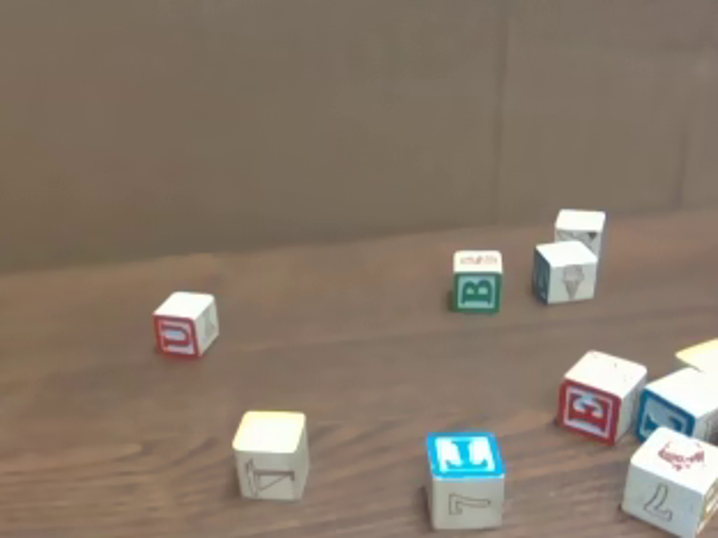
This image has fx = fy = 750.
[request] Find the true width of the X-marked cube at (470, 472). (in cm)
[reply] About 2.9 cm across.
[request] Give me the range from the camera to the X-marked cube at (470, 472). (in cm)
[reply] It's 31.2 cm away.
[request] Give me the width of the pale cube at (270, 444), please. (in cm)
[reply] roughly 3.2 cm
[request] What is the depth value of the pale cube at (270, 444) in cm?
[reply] I'd estimate 34.1 cm.
